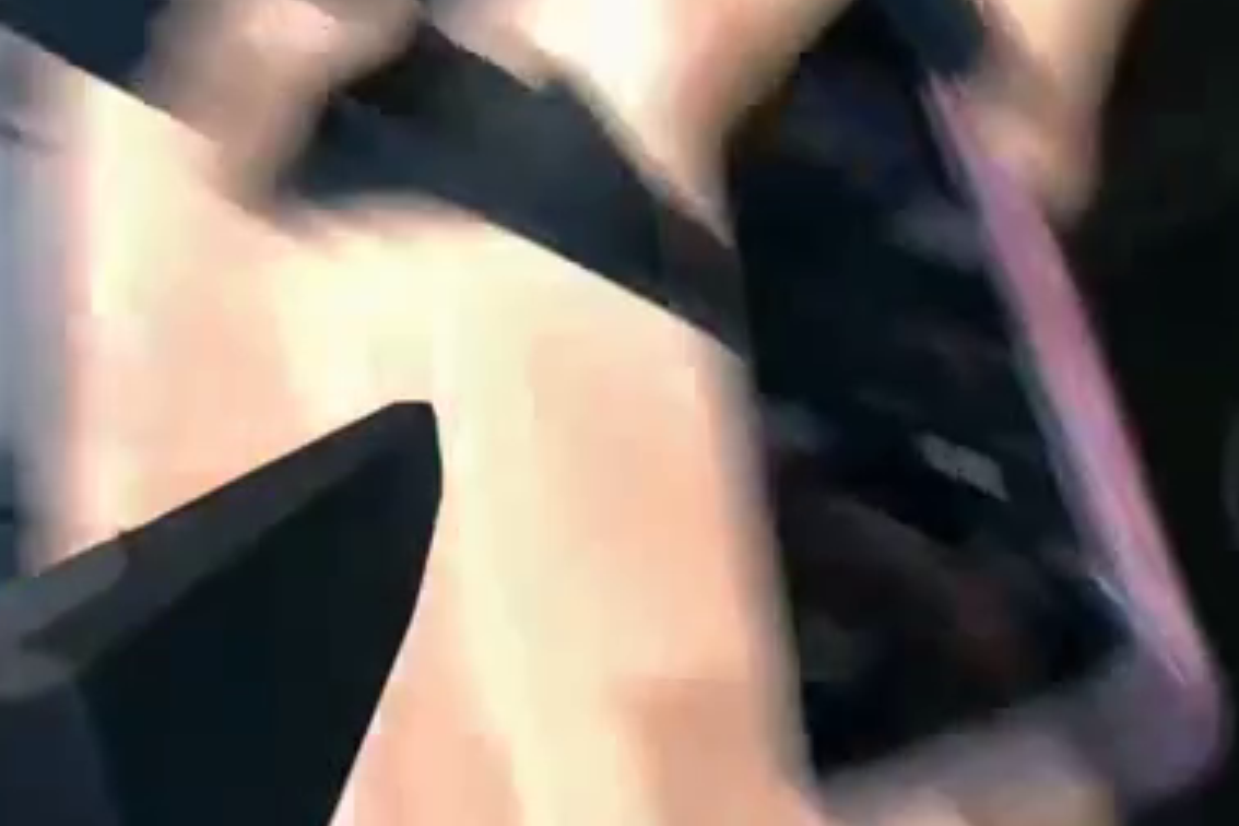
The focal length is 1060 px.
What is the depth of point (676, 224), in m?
0.22
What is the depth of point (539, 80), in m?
0.23
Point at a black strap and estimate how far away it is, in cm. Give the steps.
Pixel: (437, 129)
Edges: (334, 100), (723, 239)
Span in pixels = sqrt((723 - 334)^2 + (239 - 100)^2) = 413 px
Real span ≈ 8.1 cm
Depth = focal length * real span / span in pixels = 1060 * 8.1 / 413 = 20.8 cm
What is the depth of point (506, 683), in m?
0.35
